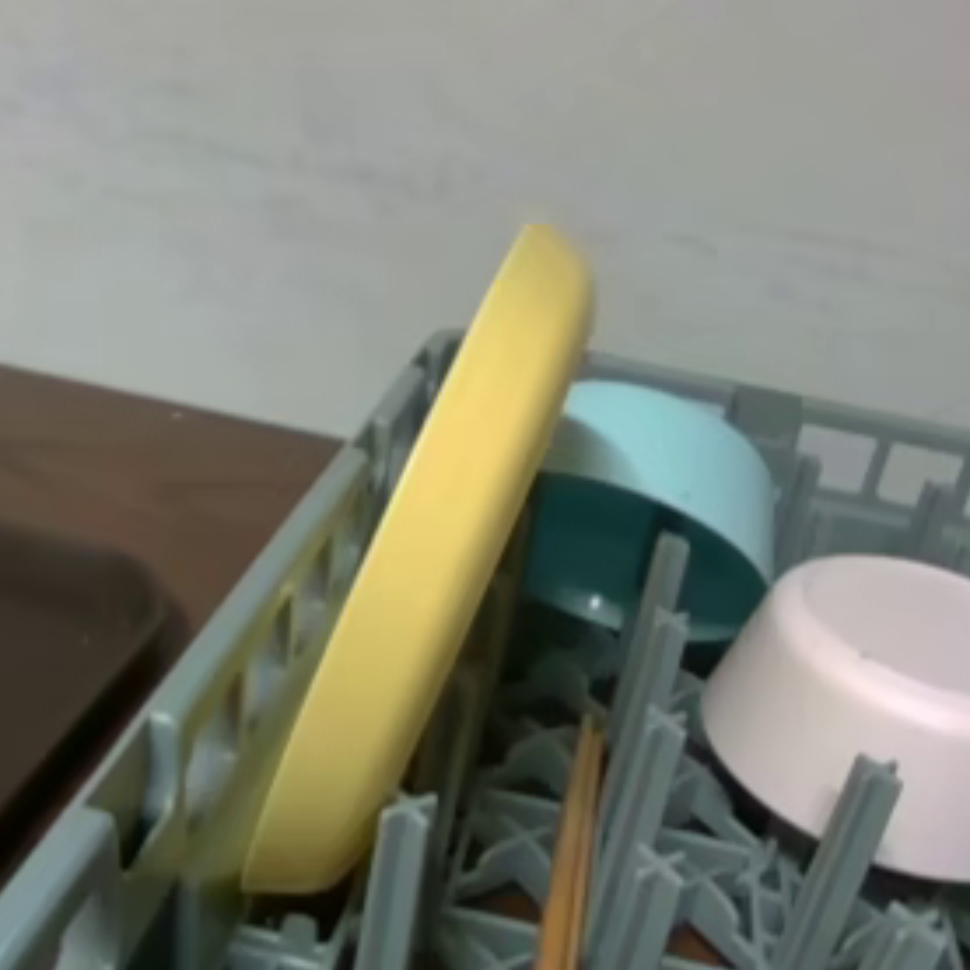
[request] Tell me how wide the yellow plate is. Give it in millimeters.
[reply] 24 millimetres.
[request] Measure how far the yellow plate seen at x=481, y=442 and the light blue bowl seen at x=653, y=470 are from each other.
[a] 134 millimetres
[b] 233 millimetres
[reply] a
[request] Can you estimate how long the yellow plate is?
[a] 361 millimetres
[b] 240 millimetres
[c] 159 millimetres
[reply] c
[request] When you look at this picture and think about how far things are from the camera, which would you say is nearer, the yellow plate or the light blue bowl?
[a] the light blue bowl
[b] the yellow plate
[reply] b
